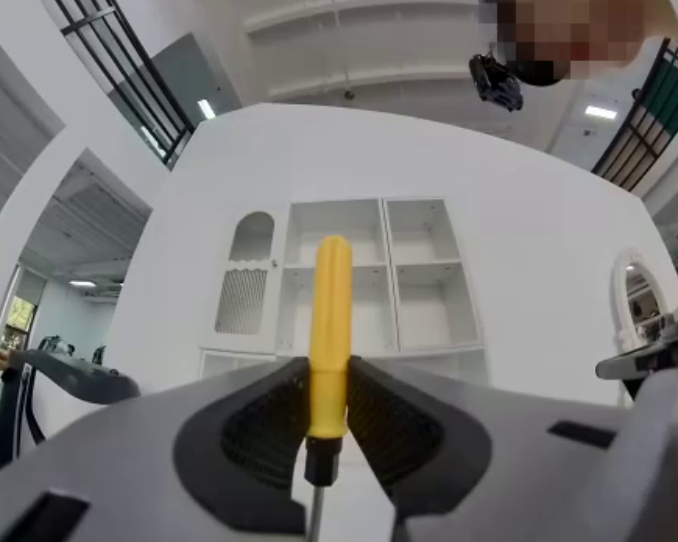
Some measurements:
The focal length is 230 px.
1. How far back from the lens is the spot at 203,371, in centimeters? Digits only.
72.9
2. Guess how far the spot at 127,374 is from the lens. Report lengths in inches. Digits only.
40.8
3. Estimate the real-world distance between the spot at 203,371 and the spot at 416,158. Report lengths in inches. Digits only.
63.5
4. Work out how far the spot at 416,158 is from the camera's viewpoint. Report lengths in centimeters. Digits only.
139.4
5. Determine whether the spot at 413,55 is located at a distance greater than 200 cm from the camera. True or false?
True.
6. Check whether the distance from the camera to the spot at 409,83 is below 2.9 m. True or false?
False.
